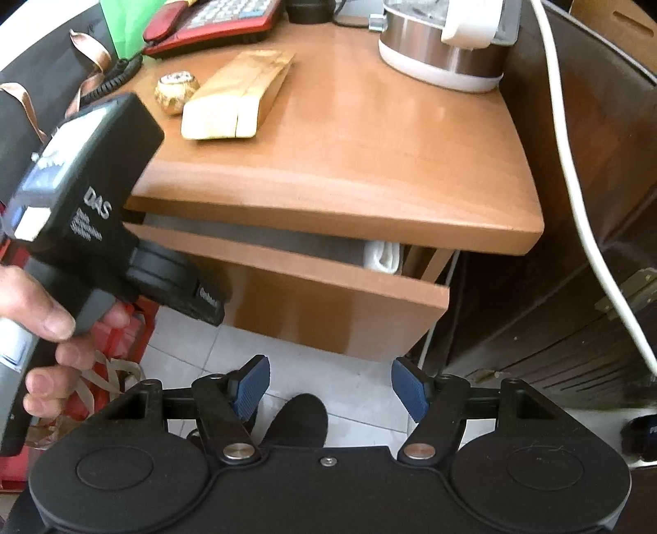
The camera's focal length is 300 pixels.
The estimated depth of the spot at (508, 150) from the camera is 188 mm.
The estimated depth of the spot at (479, 134) from the camera is 194 mm.
The estimated depth of the spot at (99, 375) from the camera is 431 mm.
The estimated depth of the spot at (497, 120) from the camera is 205 mm.
The estimated depth of the spot at (104, 368) from the camera is 444 mm.
The estimated depth of the spot at (327, 177) from the camera is 169 mm.
